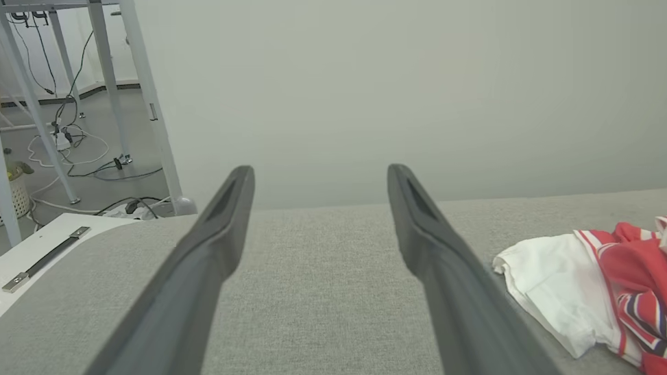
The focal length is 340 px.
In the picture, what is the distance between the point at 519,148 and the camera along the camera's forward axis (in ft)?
2.148

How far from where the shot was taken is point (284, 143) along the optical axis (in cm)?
64.9

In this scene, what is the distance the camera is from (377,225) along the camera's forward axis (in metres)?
0.416

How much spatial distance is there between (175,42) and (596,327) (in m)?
0.659

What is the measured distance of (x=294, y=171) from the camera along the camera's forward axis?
0.681 metres

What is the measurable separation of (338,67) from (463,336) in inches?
22.06

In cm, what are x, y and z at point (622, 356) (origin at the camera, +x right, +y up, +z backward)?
(20.7, -12.1, -25.6)

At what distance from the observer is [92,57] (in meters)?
2.457

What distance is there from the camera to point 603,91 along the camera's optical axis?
1.963 ft

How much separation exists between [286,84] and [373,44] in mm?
167

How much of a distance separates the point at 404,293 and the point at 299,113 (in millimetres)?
401

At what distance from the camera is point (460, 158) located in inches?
26.19

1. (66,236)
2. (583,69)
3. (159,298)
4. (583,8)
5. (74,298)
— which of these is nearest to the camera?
(159,298)

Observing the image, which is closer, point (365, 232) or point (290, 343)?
point (290, 343)

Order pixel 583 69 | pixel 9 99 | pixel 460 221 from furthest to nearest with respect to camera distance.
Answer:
pixel 9 99 > pixel 583 69 > pixel 460 221

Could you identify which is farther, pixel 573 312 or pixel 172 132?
pixel 172 132

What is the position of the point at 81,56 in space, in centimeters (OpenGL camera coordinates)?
(-200.2, 103.2, -237.3)

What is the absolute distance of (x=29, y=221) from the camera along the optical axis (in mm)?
1058

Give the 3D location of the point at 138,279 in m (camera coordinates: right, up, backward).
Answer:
(-0.205, -0.097, -0.343)

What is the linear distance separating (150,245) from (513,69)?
626mm

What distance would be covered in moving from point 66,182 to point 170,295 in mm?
1423

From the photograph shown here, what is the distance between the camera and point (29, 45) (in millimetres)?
1897

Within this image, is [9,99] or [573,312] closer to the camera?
[573,312]
